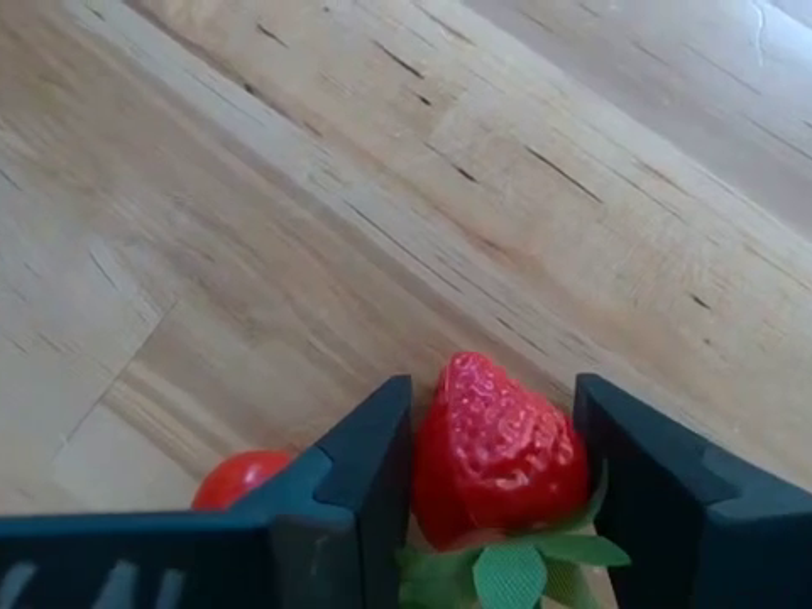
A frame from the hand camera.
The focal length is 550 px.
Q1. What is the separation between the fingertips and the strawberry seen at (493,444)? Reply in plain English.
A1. The strawberry seen at (493,444) lies roughly 2.0 centimeters from the fingertips.

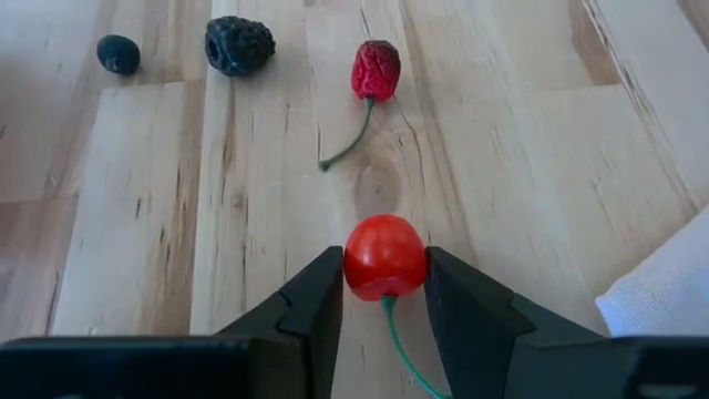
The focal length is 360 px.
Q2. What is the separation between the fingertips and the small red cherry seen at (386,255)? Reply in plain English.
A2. The small red cherry seen at (386,255) lies roughly 1.7 centimeters from the fingertips.

